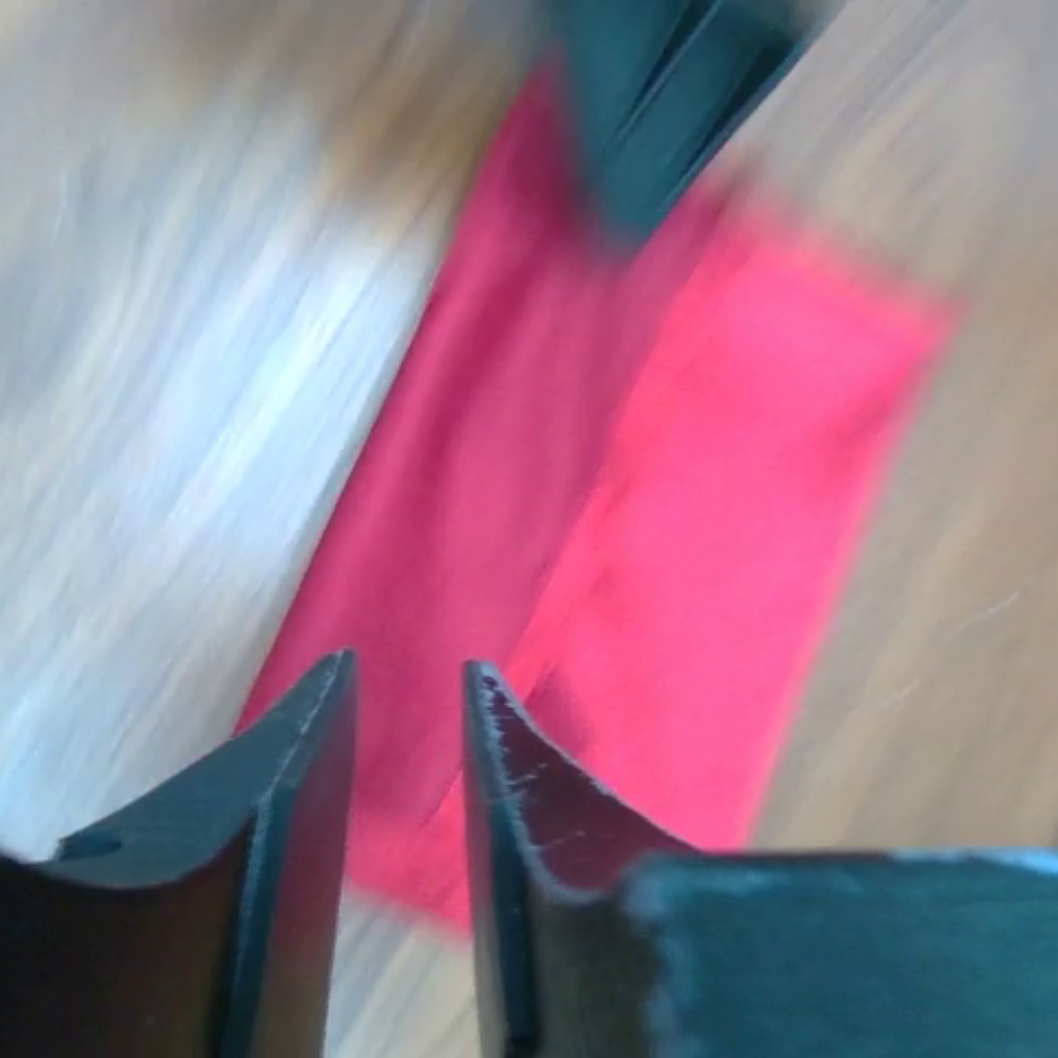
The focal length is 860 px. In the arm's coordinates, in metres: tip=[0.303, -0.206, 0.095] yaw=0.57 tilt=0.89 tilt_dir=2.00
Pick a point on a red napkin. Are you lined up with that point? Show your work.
Red napkin: pixel (609, 490)
Spot straight below the gripper: (362, 637)
Gap right in the image ≈ 0.072 m
Gap up in the image ≈ 0.043 m
Image right, in the arm's axes = (cos(yaw), sin(yaw)) = (cos(0.57), sin(0.57)) = (0.842, 0.540)
Image up, in the arm's axes = (-sin(yaw), cos(yaw)) = (-0.540, 0.842)
Move = gap right × image right + gap up × image up = 0.072 × (0.842, 0.540) + 0.043 × (-0.540, 0.842) = (0.037, 0.075) m
New position = tip + move = (0.303, -0.206) + (0.037, 0.075) = (0.340, -0.131) m
Length of the move = √(0.037² + 0.075²) = 0.084 m
Lined up (within 0.02 m)? 0.084 ≥ 0.02, so no
